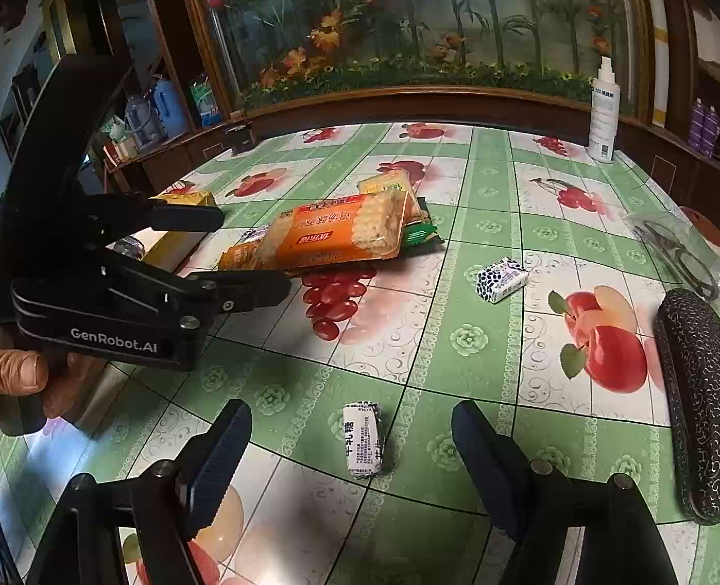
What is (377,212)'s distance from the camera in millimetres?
207

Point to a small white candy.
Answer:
[363, 441]

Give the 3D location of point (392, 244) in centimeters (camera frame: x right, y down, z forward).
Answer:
(2.0, -3.0, 19.4)

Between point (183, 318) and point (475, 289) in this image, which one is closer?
point (183, 318)

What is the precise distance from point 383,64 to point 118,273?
1286 mm

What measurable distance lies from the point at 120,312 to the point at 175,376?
0.121 meters

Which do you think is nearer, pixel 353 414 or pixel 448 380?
pixel 353 414

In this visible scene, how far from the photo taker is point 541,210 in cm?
26.3

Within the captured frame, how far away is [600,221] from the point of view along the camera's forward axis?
0.803 ft

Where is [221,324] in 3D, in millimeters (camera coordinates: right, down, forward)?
(-102, 23, 219)

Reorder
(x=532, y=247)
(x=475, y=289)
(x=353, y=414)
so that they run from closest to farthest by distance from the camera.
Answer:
(x=353, y=414) → (x=475, y=289) → (x=532, y=247)

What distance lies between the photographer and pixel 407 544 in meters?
0.103

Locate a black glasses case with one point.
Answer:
(703, 397)

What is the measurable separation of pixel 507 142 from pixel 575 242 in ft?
0.851

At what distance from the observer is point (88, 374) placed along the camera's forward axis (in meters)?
0.188

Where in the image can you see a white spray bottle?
(603, 114)

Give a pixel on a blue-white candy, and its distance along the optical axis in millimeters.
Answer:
(501, 278), 187 millimeters

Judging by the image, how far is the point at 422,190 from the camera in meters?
0.318

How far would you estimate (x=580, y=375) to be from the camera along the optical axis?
14.4 centimetres

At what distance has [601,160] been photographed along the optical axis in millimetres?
349

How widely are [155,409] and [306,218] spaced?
0.177 m
